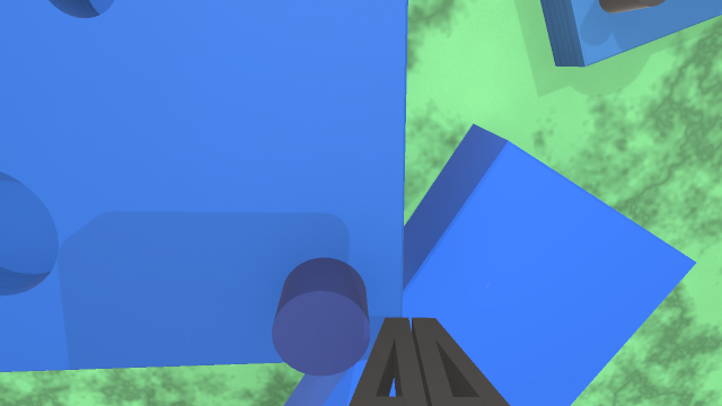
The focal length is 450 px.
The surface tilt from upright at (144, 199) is 90 deg.
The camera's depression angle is 72 deg.
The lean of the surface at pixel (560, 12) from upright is 0 deg.
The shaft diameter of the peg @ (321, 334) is 1.9 cm.
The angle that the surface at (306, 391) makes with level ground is 90 deg.
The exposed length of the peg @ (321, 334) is 1.5 cm.
